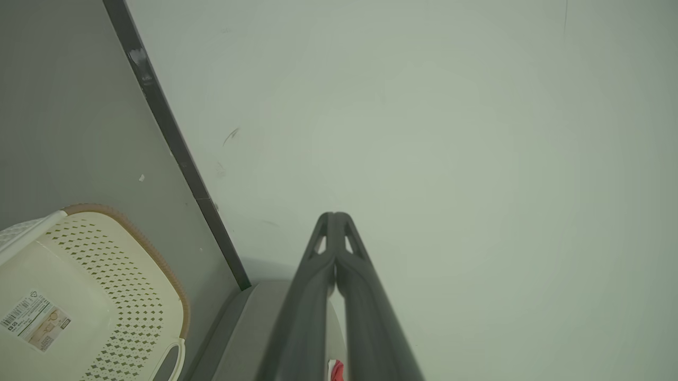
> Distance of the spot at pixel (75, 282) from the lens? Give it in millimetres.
392 millimetres
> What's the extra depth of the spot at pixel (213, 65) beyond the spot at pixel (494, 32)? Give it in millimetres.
86 millimetres
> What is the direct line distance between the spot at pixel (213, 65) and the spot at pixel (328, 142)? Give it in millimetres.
282 millimetres
